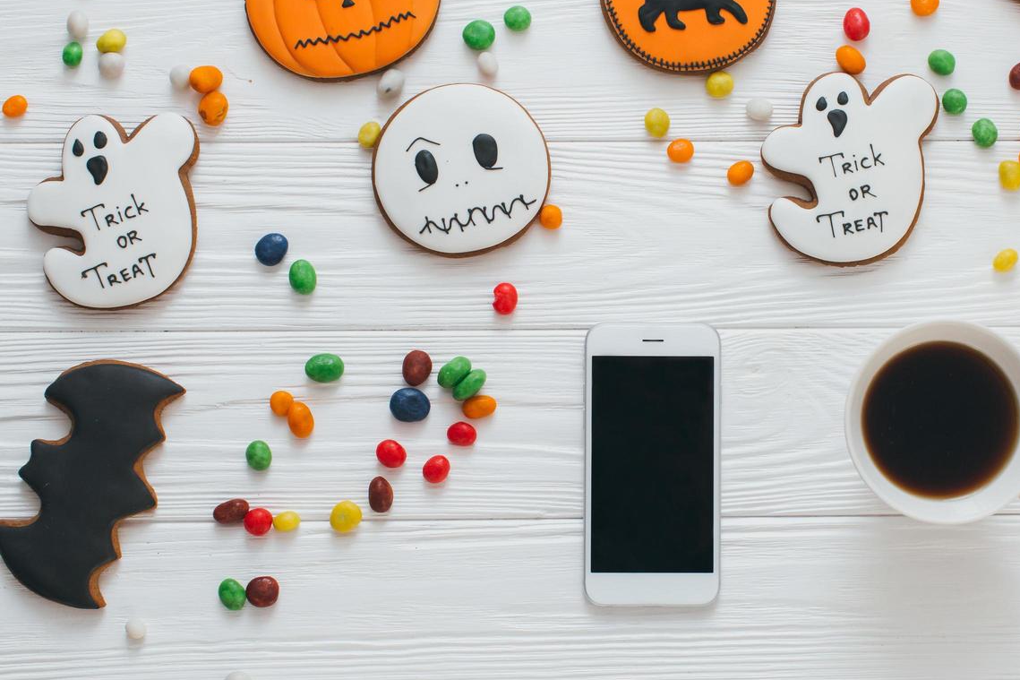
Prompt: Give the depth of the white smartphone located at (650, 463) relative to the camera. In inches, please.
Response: 24 in

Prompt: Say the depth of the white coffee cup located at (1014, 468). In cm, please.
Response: 57 cm

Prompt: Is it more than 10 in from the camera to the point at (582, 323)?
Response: yep

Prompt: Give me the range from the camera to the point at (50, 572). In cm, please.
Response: 59 cm

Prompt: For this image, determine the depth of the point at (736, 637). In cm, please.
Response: 61 cm

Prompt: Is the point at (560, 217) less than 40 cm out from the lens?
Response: nope

